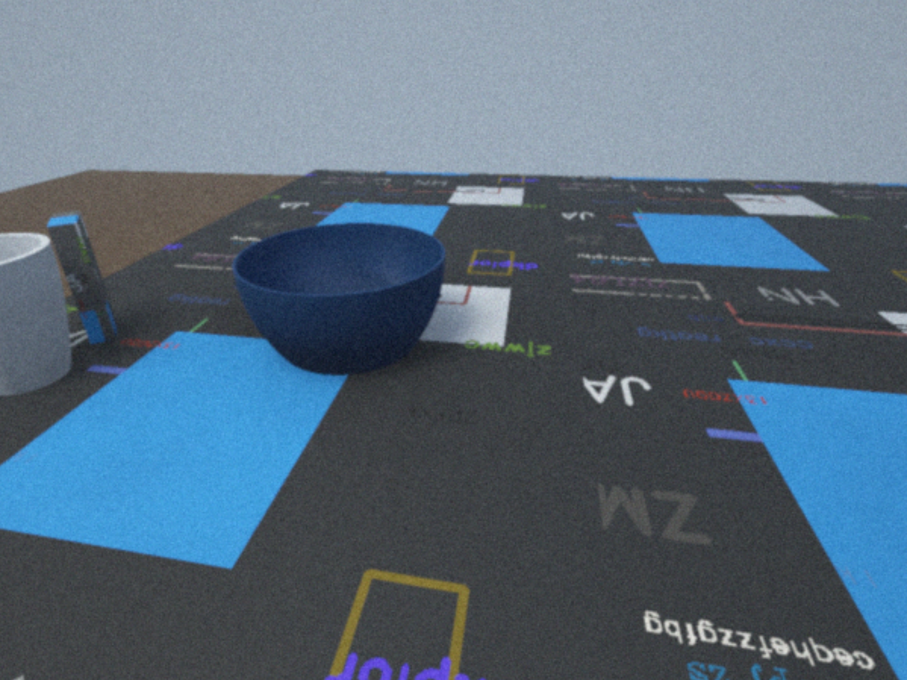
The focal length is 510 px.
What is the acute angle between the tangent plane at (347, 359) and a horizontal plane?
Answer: About 64 degrees
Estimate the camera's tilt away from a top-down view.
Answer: About 60 degrees
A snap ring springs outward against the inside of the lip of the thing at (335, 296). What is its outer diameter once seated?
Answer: About 0.108 m
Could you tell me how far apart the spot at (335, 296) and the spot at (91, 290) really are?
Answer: About 0.157 m
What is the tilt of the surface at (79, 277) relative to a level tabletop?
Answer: About 90 degrees
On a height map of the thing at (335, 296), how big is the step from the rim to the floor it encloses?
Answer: About 0.046 m
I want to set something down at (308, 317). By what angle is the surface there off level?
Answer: About 84 degrees
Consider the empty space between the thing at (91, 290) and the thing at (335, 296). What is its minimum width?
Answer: About 0.082 m
